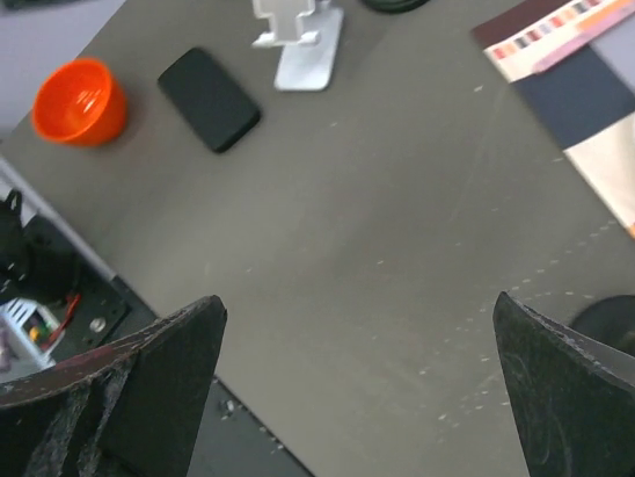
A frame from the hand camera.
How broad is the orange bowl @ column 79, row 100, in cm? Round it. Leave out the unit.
11
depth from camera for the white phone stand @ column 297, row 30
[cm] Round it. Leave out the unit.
47
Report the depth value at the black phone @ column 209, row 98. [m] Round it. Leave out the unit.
0.54
